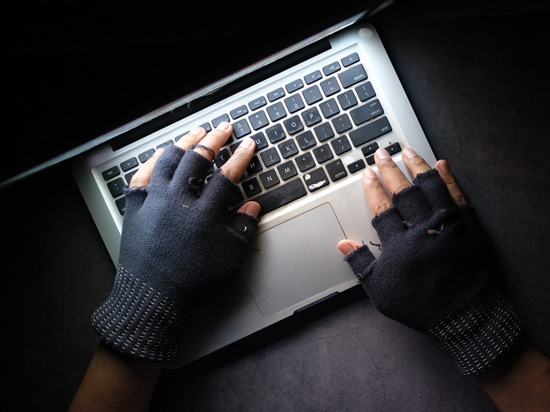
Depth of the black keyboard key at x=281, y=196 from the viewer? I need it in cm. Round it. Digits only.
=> 40
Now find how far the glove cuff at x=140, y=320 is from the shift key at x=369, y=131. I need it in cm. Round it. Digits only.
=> 28
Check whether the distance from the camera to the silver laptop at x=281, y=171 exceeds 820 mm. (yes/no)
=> no
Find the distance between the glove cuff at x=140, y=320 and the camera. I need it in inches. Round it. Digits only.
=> 15
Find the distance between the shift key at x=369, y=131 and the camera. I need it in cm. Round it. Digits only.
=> 39
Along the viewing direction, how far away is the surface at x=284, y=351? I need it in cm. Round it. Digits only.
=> 45
